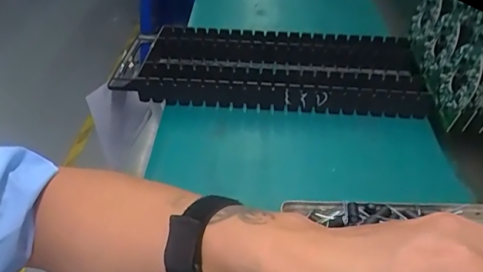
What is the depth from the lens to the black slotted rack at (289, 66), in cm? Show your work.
Edge pixels: (108, 82), (431, 100)
Physical size parallel to the image plane ≈ 39.8 cm
Size in the image = √((431 − 108)² + (100 − 82)²) = 324 px
Focal length ≈ 440 px
Depth = focal length × physical size / size in the image = 440 × 39.8 / 324 = 54.0 cm
